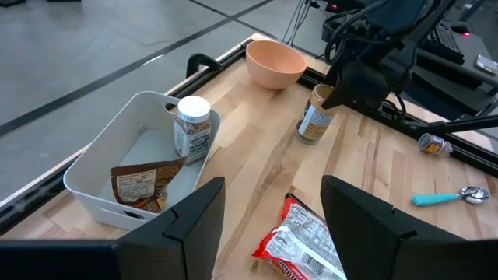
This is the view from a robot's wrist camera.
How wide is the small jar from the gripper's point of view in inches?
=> 2.1 inches
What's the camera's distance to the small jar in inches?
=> 14.0 inches
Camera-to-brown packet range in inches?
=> 11.1 inches
